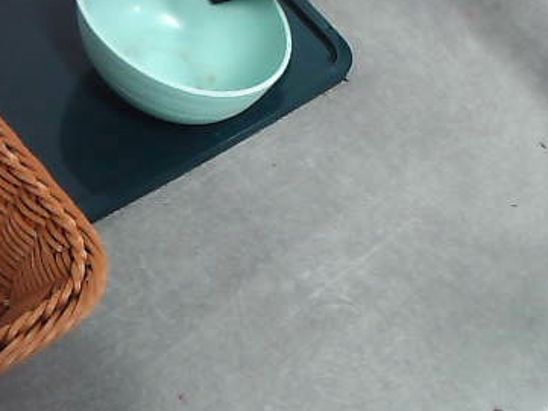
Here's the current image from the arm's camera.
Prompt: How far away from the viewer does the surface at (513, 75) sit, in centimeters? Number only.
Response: 56.6

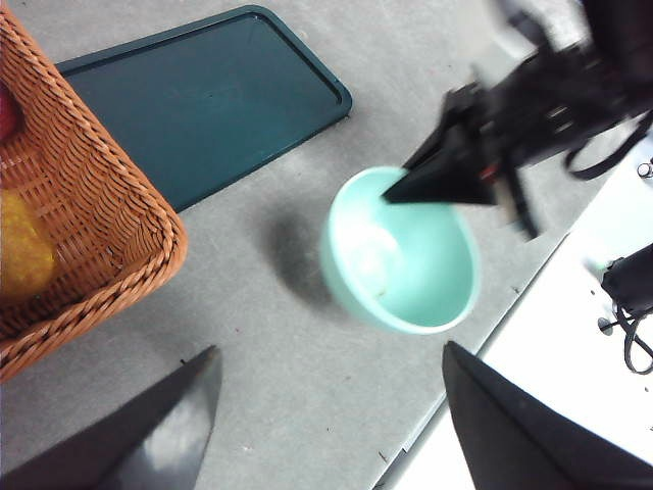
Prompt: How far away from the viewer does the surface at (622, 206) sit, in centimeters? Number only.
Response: 59.3

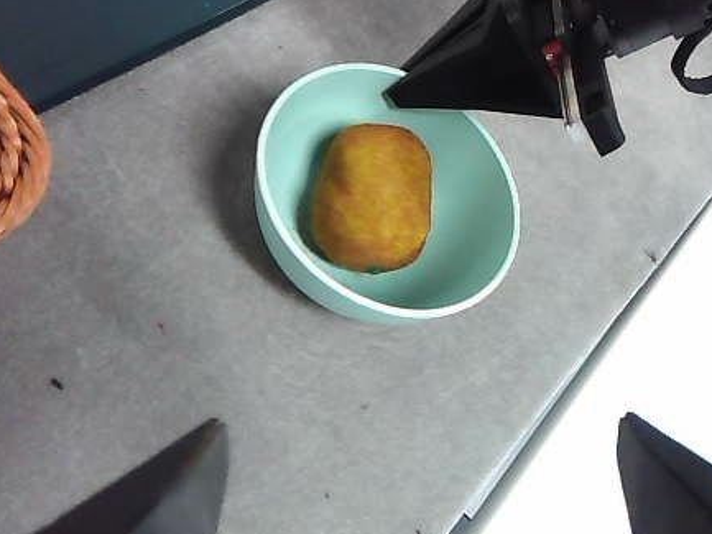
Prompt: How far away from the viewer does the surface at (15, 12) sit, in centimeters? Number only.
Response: 34.0

